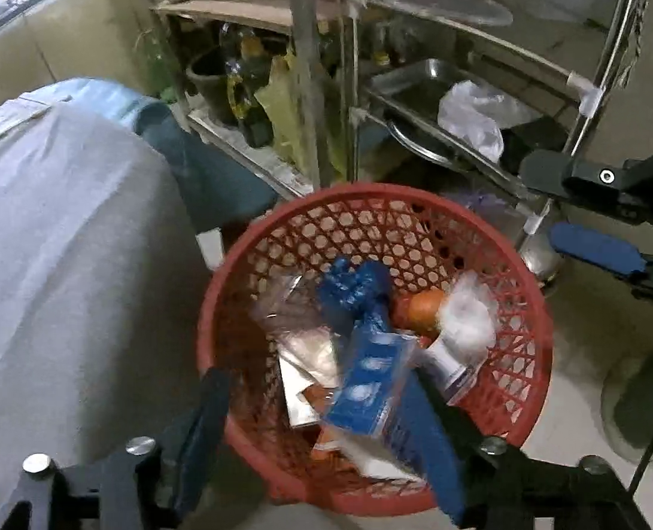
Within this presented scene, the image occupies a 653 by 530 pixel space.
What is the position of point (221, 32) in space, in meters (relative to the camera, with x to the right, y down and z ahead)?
(-0.275, -0.631, 0.819)

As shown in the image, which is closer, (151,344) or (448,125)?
(151,344)

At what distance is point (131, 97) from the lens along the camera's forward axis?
12.84 inches

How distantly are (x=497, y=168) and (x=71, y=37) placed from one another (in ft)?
5.167

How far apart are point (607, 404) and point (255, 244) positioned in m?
0.918

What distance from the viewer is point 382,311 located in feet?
1.006

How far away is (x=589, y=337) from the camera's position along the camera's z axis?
2.571ft

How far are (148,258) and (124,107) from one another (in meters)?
0.203

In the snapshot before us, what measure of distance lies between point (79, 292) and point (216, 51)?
3.311 feet

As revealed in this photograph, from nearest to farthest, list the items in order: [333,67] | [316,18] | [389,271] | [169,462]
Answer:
[169,462]
[389,271]
[316,18]
[333,67]

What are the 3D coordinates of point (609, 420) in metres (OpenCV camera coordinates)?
(0.700, 0.369, 0.643)

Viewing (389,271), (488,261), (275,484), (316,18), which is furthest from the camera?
(316,18)

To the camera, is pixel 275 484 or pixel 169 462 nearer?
pixel 169 462

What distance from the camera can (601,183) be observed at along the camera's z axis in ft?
0.332

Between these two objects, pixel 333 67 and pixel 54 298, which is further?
pixel 333 67

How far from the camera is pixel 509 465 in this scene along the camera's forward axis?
0.214 feet

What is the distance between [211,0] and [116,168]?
0.632 metres

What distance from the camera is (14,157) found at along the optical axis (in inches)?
12.08

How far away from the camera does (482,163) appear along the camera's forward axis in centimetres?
40.5

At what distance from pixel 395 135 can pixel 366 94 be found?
8.4 centimetres

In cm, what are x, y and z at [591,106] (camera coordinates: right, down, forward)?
(25.6, -15.6, 26.2)

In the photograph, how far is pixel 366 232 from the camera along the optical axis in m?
0.320

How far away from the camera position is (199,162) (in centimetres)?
39.2
